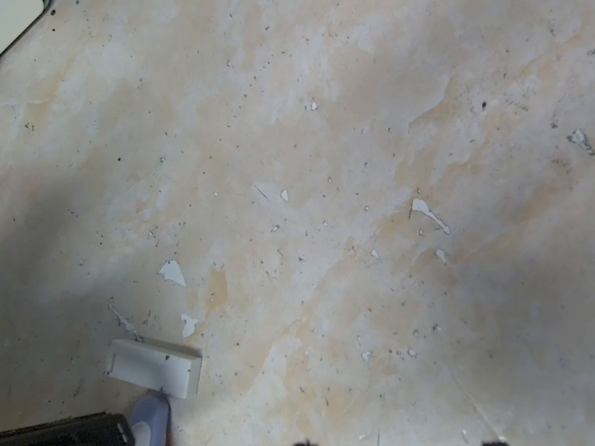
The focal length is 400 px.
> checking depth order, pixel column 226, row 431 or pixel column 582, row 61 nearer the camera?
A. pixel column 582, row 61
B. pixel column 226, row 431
A.
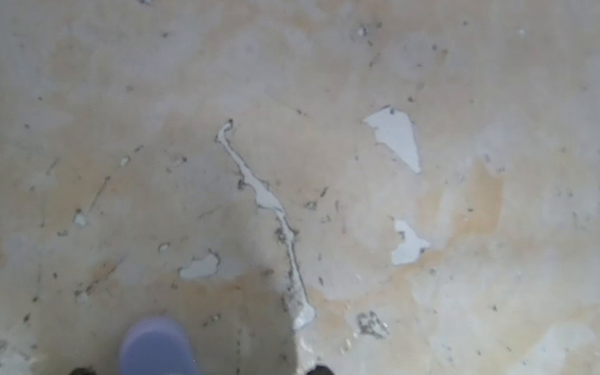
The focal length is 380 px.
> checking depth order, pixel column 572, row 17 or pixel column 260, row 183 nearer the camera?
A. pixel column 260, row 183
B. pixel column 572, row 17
A.
